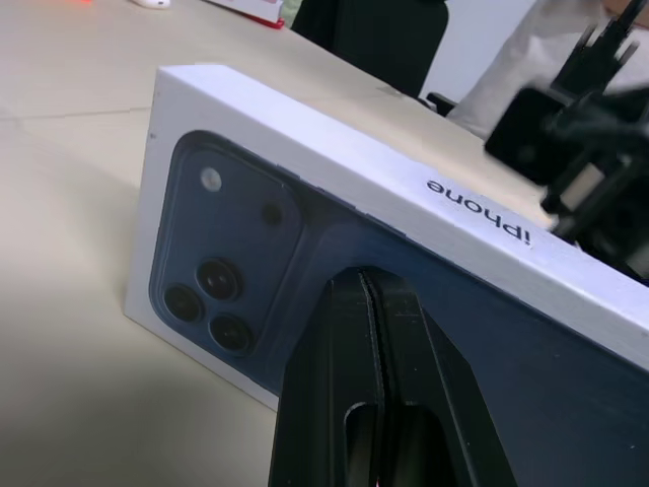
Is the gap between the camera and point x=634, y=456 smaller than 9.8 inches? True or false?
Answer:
True
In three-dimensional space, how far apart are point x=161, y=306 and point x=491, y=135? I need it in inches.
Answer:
6.6 inches
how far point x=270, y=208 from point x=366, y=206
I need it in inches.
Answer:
1.0 inches
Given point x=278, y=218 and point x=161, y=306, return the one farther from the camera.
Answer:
Point x=161, y=306
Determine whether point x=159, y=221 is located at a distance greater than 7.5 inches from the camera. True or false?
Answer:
False
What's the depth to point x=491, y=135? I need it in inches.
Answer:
7.7 inches
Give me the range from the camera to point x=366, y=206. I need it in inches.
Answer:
3.9 inches
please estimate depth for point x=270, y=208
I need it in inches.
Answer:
4.2 inches
